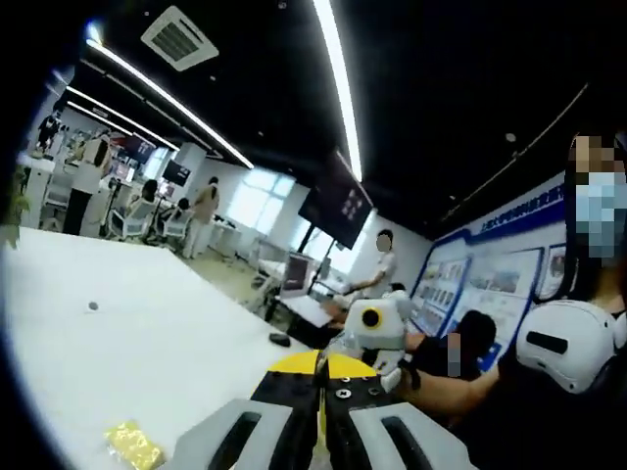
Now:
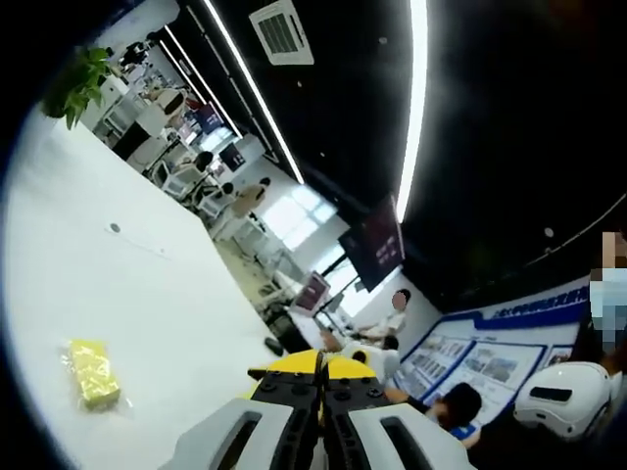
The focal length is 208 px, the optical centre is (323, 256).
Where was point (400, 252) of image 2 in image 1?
[366, 200]
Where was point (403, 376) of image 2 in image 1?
[417, 313]
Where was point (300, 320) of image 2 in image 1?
[295, 303]
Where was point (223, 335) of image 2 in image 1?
[229, 351]
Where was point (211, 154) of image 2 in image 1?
[154, 180]
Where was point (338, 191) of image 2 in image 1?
[289, 161]
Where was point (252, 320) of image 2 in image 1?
[251, 322]
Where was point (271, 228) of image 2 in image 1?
[240, 221]
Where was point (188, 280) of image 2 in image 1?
[178, 315]
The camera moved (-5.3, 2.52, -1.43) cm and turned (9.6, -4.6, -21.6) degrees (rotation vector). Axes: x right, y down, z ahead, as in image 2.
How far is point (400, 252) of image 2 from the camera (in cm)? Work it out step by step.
In image 1: (366, 200)
Lens distortion: small
Corrected for the turn = (366, 200) rotated by (-9.6, 4.6, 21.6) degrees = (393, 257)
Disparity in x = 393 - 400 = -7 px, too small to triangulate
Estimated depth ~ 124.5 cm
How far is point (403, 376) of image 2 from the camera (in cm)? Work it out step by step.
In image 1: (417, 313)
Lens distortion: too large to triangulate
Estimated depth ~ 292.0 cm
